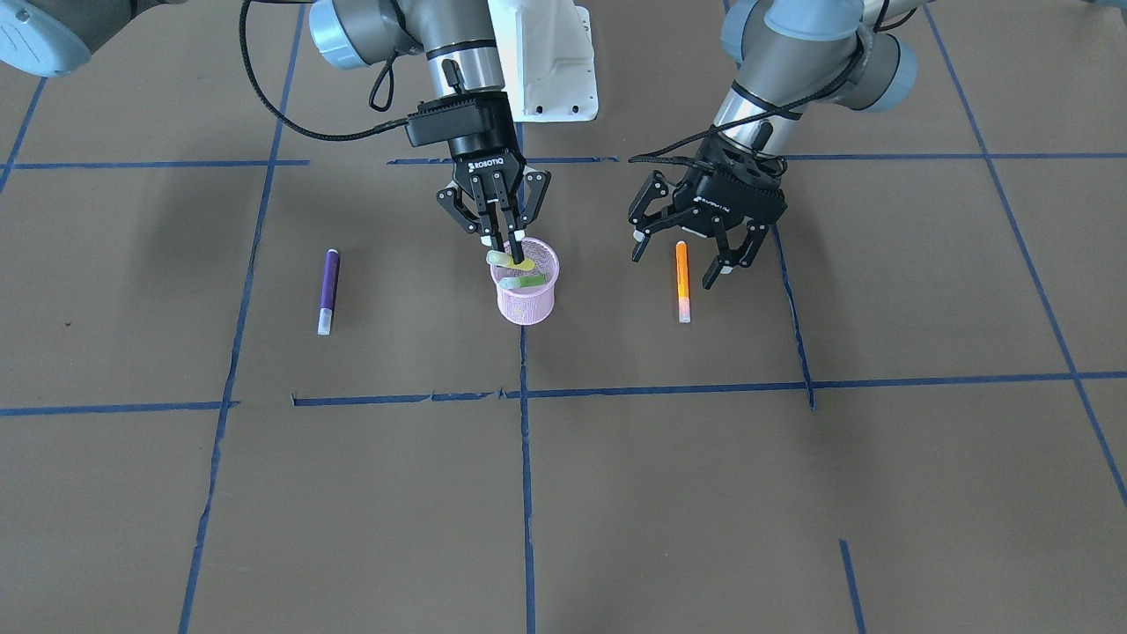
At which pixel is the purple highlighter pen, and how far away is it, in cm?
(330, 280), 88.3 cm
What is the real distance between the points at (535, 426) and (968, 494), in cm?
58.2
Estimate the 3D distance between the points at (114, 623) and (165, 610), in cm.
5.9
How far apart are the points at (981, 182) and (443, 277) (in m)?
0.900
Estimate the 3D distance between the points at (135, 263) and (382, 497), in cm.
51.6
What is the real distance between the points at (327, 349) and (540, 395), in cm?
30.4
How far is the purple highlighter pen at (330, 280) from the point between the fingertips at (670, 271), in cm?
49.3
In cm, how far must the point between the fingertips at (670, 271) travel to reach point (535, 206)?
18.0
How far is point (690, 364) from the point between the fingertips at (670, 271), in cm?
19.1
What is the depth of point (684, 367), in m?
0.858
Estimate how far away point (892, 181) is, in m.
1.011
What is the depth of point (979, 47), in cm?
115.4
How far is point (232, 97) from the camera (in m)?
1.020
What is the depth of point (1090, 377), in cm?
88.3
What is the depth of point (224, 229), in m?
0.920
